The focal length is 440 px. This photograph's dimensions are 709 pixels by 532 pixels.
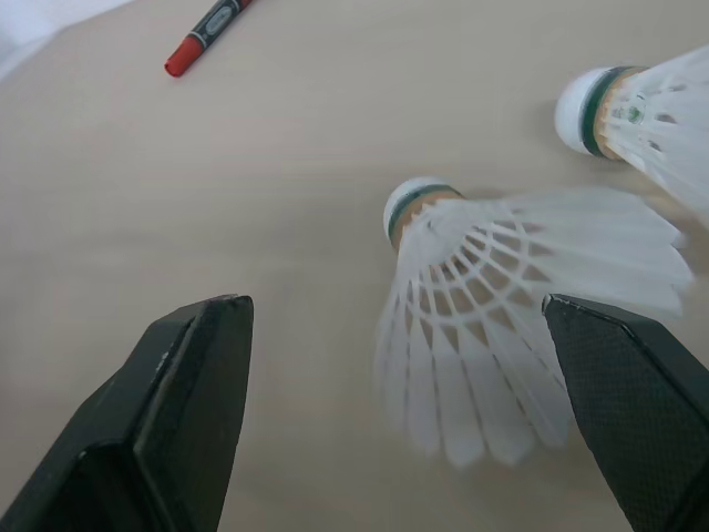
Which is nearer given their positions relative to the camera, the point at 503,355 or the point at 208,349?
the point at 208,349

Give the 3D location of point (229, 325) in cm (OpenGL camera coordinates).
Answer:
(-2.4, -1.1, -8.3)

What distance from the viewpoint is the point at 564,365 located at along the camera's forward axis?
92 millimetres

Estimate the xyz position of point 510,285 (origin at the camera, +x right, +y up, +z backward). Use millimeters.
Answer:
(45, -5, -125)

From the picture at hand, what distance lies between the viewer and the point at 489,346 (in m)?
0.116

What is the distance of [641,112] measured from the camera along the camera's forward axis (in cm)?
13.0

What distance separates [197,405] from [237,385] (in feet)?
0.074

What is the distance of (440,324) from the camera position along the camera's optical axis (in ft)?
0.417

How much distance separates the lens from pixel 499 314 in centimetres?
12.1

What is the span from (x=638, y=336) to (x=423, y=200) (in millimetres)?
92

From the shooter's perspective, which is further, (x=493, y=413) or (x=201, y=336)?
(x=493, y=413)

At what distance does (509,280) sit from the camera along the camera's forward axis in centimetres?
12.6

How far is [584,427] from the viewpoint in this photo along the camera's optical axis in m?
0.085

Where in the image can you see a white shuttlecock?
(499, 333)

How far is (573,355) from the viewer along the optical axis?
8.9cm

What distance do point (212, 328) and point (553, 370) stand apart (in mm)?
78

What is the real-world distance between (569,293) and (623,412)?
52 millimetres
